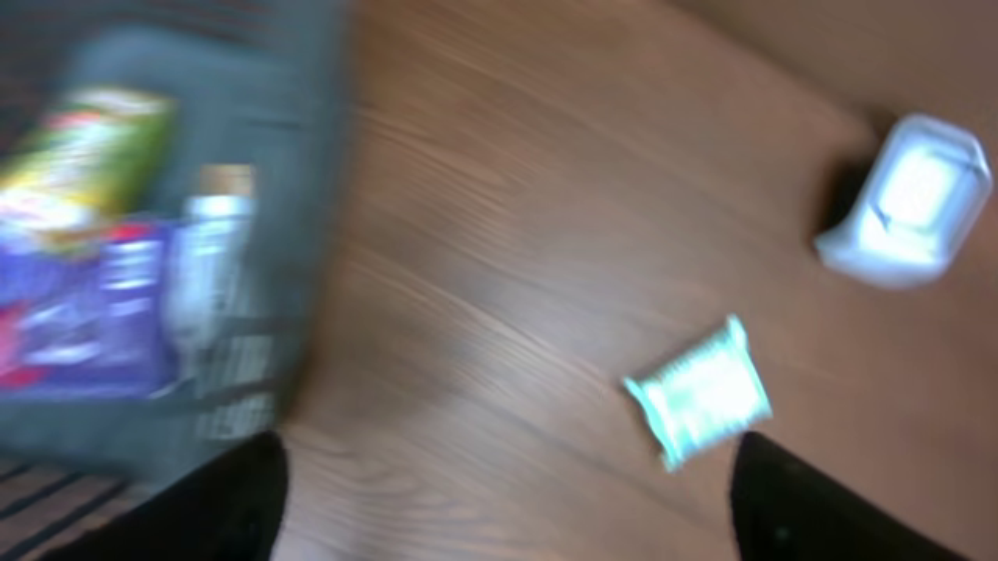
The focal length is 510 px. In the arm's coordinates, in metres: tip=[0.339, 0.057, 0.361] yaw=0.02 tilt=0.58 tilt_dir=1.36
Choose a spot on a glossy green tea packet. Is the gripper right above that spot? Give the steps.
Glossy green tea packet: at (702, 398)
Going straight down, the gripper lands at: (438, 362)
Offset right in the image ≈ 0.239 m
Offset up in the image ≈ -0.032 m
Image right, in the arm's axes = (cos(yaw), sin(yaw)) = (cos(0.02), sin(0.02)) = (1.000, 0.020)
Image up, in the arm's axes = (-sin(yaw), cos(yaw)) = (-0.020, 1.000)
Move = offset right * image right + offset up * image up = 0.239 * (1.000, 0.020) + (-0.032) * (-0.020, 1.000) = (0.240, -0.027) m
Goal = tip + move = (0.339, 0.057) + (0.240, -0.027) = (0.579, 0.030) m
Length of the move = sqrt(0.240^2 + (-0.027)^2) = 0.242 m
Lined up (within 0.02 m)? 0.242 >= 0.02, so no
